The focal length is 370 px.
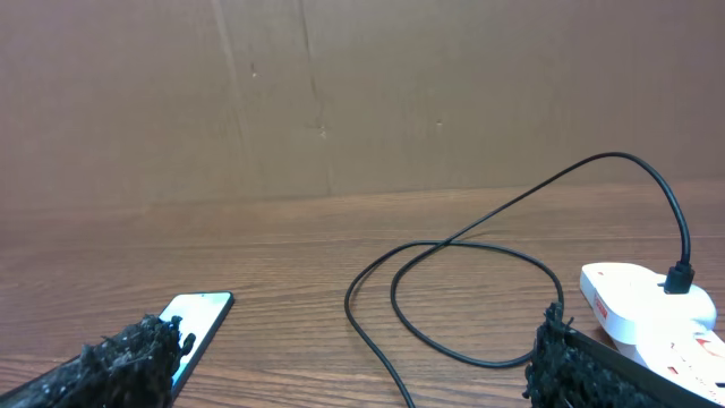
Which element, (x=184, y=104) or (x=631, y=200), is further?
(x=184, y=104)

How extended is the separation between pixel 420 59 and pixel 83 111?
0.625 metres

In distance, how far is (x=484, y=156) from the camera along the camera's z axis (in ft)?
1.940

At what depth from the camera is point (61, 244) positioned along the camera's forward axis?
62.5cm

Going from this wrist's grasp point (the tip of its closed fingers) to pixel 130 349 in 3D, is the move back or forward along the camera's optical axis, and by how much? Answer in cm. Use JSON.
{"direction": "back", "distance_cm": 2.0}

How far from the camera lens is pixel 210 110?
2.093ft

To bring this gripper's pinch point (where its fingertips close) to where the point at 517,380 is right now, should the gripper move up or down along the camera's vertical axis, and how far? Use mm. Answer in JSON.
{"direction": "down", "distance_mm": 104}

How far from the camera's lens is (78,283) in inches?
19.70

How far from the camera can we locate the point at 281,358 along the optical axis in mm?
335

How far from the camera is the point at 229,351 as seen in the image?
35.1 cm

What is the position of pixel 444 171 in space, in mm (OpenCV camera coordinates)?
(142, -51, 613)

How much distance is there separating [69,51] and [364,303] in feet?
2.230

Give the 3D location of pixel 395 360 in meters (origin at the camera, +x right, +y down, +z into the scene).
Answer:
(0.032, 0.137, 0.317)

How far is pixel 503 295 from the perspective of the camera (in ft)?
1.227

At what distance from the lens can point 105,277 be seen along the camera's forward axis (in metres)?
0.507

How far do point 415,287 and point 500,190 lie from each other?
275 mm

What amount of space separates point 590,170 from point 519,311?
13.46 inches

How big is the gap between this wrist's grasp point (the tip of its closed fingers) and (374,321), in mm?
282

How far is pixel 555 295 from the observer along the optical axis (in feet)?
1.190

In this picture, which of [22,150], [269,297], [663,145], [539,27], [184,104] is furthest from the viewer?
[22,150]

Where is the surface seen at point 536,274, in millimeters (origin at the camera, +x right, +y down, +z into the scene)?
(191, 78, 395)

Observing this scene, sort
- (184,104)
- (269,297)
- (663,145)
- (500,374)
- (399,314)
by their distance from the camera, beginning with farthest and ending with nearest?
(184,104) > (663,145) > (269,297) > (399,314) > (500,374)

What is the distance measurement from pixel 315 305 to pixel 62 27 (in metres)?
0.655

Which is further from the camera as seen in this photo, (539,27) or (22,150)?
(22,150)

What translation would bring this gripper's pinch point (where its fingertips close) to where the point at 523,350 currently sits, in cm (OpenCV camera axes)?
(14.0, 9.1, 21.4)

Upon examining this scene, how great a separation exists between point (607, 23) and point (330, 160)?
17.51 inches

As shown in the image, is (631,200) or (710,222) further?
(631,200)
